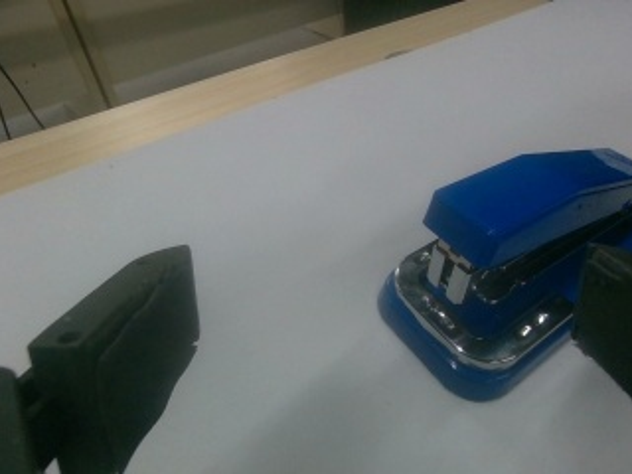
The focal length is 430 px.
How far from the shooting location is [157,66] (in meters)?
1.327

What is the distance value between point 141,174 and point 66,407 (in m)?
0.188

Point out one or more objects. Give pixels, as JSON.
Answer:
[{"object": "stapler", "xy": [524, 257]}]

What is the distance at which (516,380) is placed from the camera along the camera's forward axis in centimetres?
13.6

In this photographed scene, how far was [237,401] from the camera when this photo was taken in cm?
14.1

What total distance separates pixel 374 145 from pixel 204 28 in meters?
1.314

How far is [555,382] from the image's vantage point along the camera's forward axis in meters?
0.139

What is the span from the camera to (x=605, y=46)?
333 millimetres

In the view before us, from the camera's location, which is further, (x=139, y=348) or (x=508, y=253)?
(x=508, y=253)

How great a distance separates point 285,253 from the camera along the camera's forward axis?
0.613ft

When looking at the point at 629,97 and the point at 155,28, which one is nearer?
the point at 629,97

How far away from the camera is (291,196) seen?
8.43 inches

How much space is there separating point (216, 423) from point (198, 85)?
11.34 inches

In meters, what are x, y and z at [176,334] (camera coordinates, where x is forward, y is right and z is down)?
(0.082, -0.026, 0.018)

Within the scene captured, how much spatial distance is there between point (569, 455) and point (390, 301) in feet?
0.236

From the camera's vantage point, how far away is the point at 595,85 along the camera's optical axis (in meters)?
0.287

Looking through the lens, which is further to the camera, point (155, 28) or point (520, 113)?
point (155, 28)

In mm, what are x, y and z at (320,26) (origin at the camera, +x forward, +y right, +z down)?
(1588, 20, -785)
